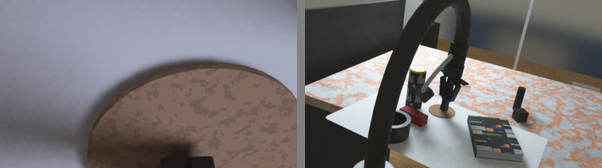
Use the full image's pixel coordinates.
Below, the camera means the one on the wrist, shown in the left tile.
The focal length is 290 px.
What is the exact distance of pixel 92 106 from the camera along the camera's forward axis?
0.104 m

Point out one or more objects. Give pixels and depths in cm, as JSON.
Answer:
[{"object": "coaster", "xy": [198, 123], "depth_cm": 10.5}]

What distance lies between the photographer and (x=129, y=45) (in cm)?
9.1

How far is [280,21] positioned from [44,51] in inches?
2.84

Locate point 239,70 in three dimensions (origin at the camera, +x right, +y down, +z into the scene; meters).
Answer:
(0.029, -0.004, 0.092)

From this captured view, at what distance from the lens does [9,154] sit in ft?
0.379

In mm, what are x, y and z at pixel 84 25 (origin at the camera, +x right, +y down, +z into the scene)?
(-18, -17, 86)

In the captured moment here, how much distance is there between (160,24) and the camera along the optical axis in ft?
0.285

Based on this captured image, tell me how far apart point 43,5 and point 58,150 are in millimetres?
58

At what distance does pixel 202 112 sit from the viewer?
10.2 cm

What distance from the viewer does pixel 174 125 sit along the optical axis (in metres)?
0.105

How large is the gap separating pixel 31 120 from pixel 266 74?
83 millimetres

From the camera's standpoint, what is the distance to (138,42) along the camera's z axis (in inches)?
3.55

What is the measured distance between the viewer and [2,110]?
10.3 cm
